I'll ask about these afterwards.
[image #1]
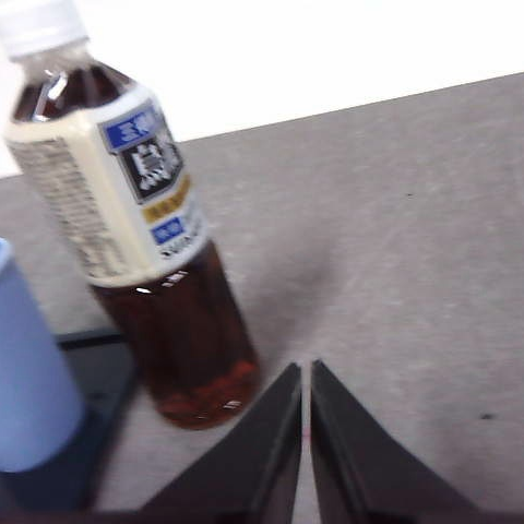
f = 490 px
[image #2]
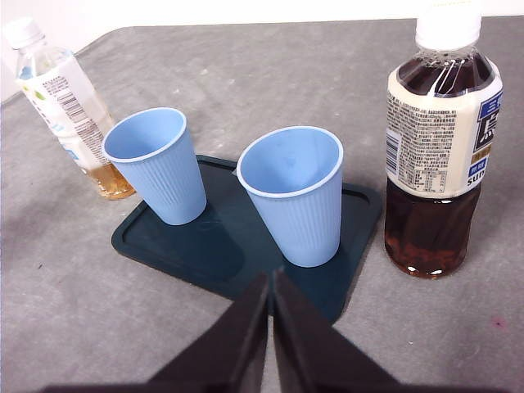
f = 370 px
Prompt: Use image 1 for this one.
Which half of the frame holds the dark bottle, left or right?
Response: left

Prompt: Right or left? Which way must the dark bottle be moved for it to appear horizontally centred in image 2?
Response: left

